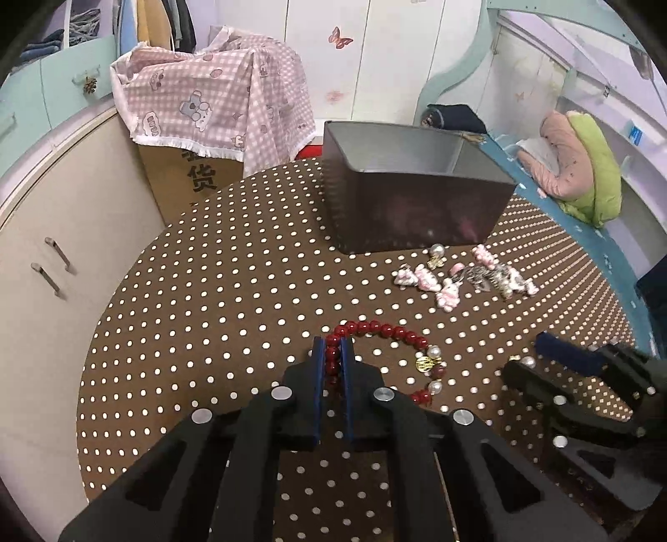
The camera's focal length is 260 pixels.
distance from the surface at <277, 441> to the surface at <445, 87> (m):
1.694
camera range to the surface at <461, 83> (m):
1.067
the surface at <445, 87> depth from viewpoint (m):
1.093
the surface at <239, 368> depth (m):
0.130
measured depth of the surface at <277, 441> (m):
0.065
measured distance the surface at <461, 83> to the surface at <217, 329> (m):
1.732
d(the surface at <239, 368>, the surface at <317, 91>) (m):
1.469
